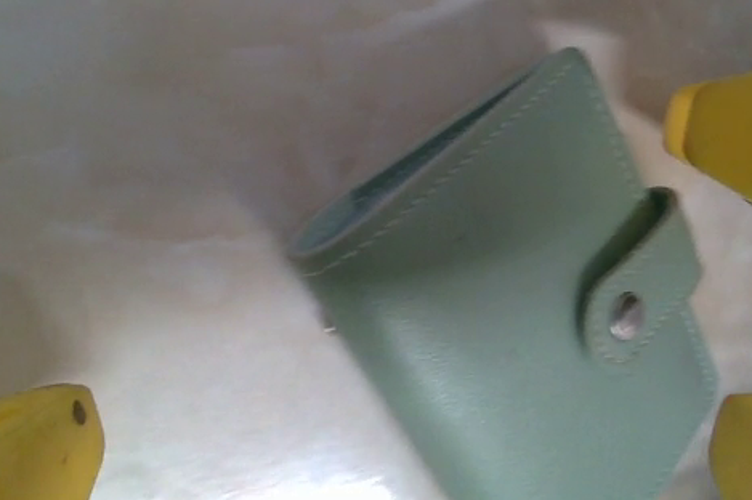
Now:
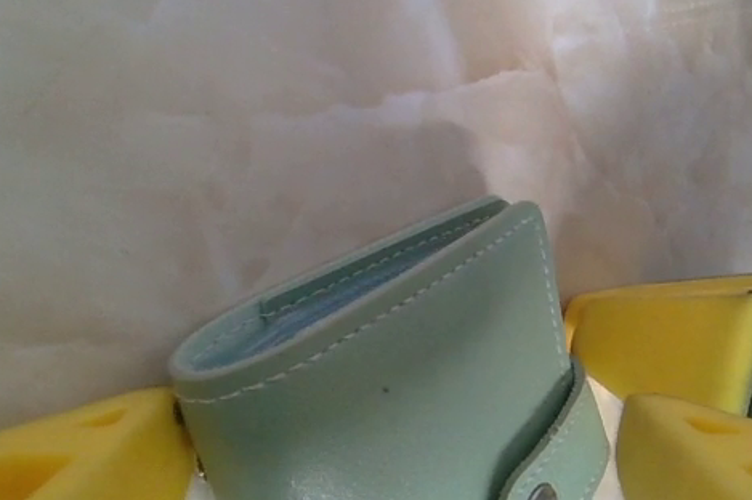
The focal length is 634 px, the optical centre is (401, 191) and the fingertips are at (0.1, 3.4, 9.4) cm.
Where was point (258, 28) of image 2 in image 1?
out of view
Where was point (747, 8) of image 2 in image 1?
out of view
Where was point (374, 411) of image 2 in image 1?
[453, 255]
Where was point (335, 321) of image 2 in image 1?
[402, 191]
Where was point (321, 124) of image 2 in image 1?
[385, 30]
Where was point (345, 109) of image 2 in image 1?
[406, 13]
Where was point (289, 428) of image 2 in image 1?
[380, 285]
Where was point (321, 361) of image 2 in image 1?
[398, 225]
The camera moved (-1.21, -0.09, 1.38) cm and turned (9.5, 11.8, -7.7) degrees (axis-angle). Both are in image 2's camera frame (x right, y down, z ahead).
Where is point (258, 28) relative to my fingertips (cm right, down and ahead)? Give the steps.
Same point in image 1: out of view, so can't triangulate
Depth by eye ≈ 10.2 cm
Right of the camera = (x - centre x) * depth / focal length = (258 - 401) * 10.2 / 634 = -2.3 cm
Down from the camera = (y - centre y) * depth / focal length = (28 - 191) * 10.2 / 634 = -2.6 cm
Offset = (right, down, depth) - fingertips = (-2.3, -2.6, 10.2) - (0.1, 3.4, 9.4) = (-2.4, -6.0, 0.8) cm
Is that point where the fingertips would close? no
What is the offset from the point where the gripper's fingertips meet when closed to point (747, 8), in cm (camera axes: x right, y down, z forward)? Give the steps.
Same point in image 1: out of view, so can't triangulate
Depth by eye ≈ 22.1 cm
Right of the camera ≈ 12.2 cm
Down from the camera ≈ -6.5 cm
Offset = (right, down, depth) - fingertips = (12.2, -6.5, 22.1) - (0.1, 3.4, 9.4) = (12.1, -9.9, 12.7) cm
Is that point where the fingertips would close? no
